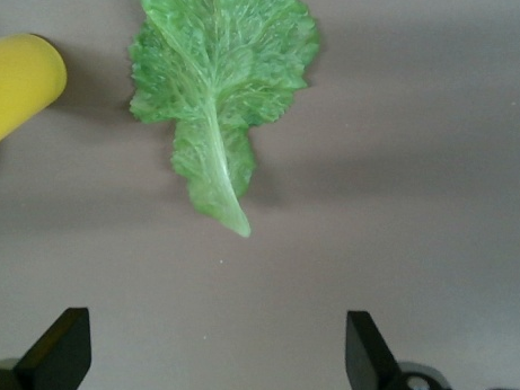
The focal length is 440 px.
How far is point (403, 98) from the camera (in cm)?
29.9
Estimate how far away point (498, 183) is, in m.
0.328
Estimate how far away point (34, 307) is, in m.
0.364
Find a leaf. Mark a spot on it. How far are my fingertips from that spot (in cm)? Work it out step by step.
Where the fingertips would meet: pixel (222, 320), depth: about 16.4 cm
Leaf: pixel (219, 81), depth: about 26.9 cm
Ahead = object depth - fingertip depth = 26.9 - 16.4 = 10.5 cm
Right of the fingertips: about -0.8 cm
Down from the fingertips: about -10.9 cm
Straight-line distance = sqrt(ahead^2 + right^2 + down^2) = sqrt(10.5^2 + (-0.8)^2 + (-10.9)^2) = 15.2 cm
